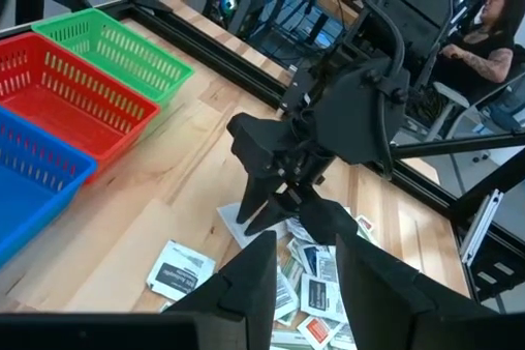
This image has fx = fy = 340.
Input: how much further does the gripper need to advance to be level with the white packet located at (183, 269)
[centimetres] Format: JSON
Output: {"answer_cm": 18.0}
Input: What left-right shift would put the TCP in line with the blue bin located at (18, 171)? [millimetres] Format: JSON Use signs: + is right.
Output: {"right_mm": -246}
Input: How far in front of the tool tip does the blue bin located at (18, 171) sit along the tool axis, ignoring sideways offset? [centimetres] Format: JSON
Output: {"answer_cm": 19.0}
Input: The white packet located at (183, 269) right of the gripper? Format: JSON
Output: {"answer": false}
